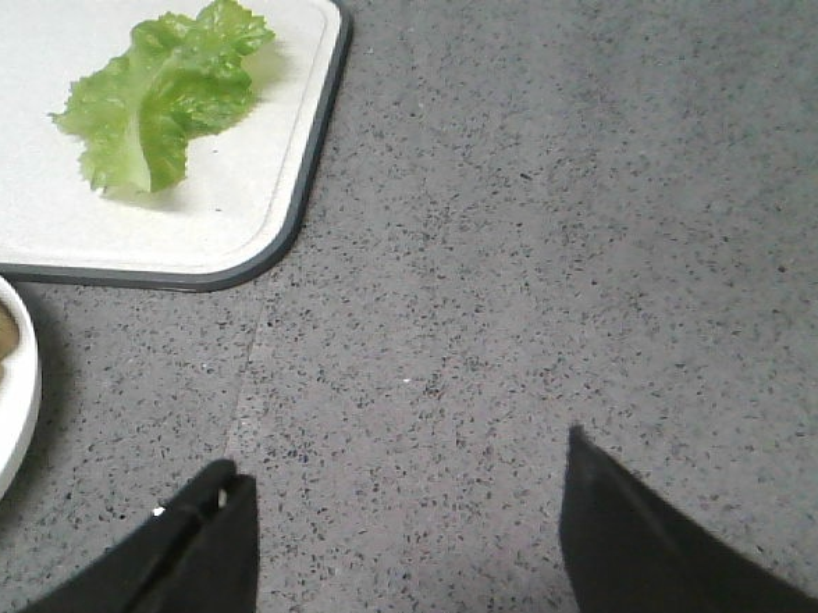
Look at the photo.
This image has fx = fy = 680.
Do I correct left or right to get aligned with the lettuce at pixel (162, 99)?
Looks like left.
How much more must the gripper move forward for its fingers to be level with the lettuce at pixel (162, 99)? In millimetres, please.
Looks like 307 mm.
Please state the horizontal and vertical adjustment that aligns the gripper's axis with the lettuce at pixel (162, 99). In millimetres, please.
Shift 135 mm left and 50 mm up.
